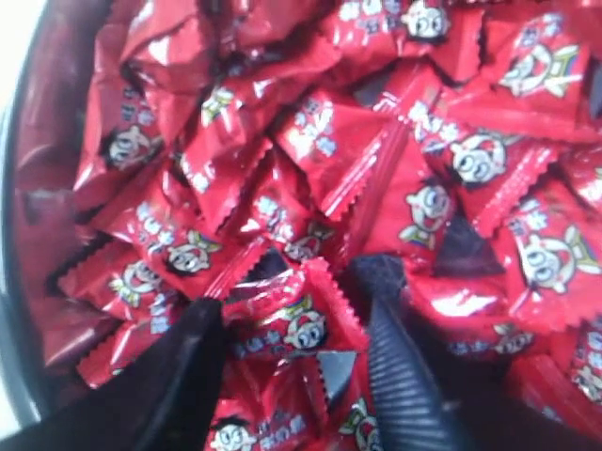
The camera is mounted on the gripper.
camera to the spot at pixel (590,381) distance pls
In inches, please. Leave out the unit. 4.2
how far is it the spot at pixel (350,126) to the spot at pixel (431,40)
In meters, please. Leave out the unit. 0.026
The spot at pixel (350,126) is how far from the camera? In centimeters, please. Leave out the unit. 10.5
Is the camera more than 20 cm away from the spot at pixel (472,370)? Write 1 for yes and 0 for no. 0
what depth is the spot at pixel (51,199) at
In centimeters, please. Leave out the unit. 12.1
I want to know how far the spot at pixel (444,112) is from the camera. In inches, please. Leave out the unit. 4.1
